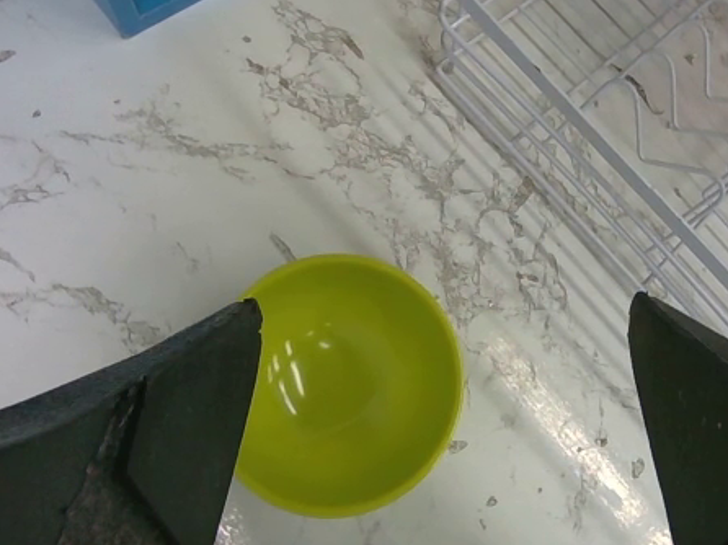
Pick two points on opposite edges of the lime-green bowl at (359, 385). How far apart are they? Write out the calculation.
True size ≈ 11.0 cm
Opposite edges: (345, 516), (357, 257)
Apparent size = √((357 − 345)² + (516 − 257)²) = 259 px
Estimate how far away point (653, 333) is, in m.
0.130
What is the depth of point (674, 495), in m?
0.120
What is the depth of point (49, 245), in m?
0.319
